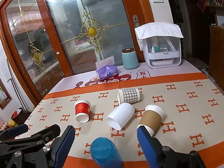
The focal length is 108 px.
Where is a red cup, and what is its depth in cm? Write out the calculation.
Position in the image: (82, 110)
Opposite edges: (81, 122), (83, 99)
Size in pixels = √((83 − 81)² + (122 − 99)²) = 23 px
True size ≈ 9.7 cm
Depth = focal length × true size ÷ size in pixels = 108 × 9.7 ÷ 23 = 45.5 cm
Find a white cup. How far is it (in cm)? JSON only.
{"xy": [120, 115], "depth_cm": 34.5}
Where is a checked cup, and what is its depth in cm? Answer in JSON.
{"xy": [128, 95], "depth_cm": 41.6}
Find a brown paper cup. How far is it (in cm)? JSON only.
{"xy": [151, 118], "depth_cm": 28.9}
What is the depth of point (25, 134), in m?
0.47
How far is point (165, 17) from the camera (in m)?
0.54
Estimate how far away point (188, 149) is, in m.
0.22
